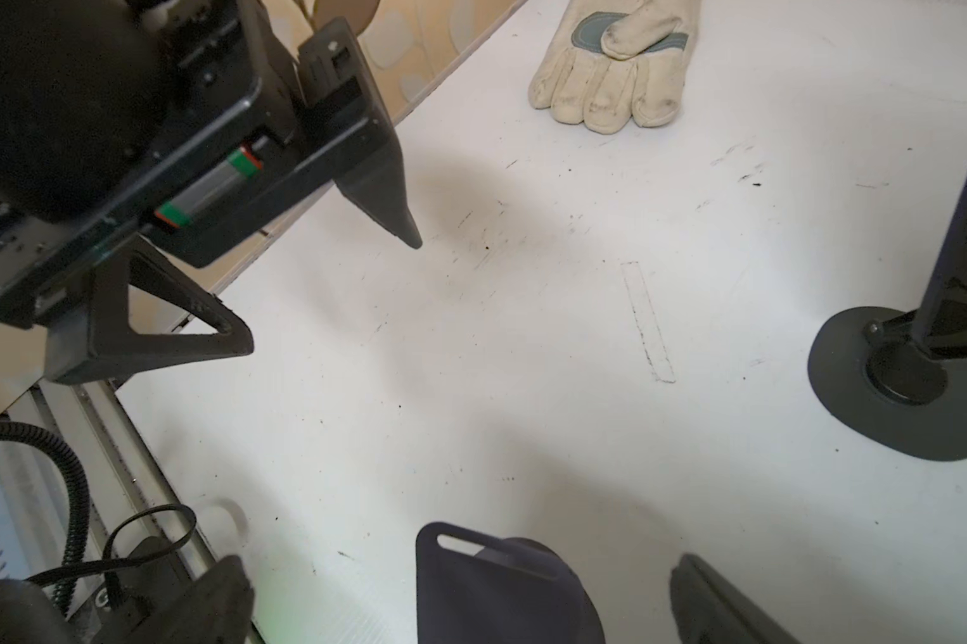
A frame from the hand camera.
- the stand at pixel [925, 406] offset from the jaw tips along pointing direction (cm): 12.8
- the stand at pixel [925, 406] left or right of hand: right
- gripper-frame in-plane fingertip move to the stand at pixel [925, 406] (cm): right 25.0, then down 4.3
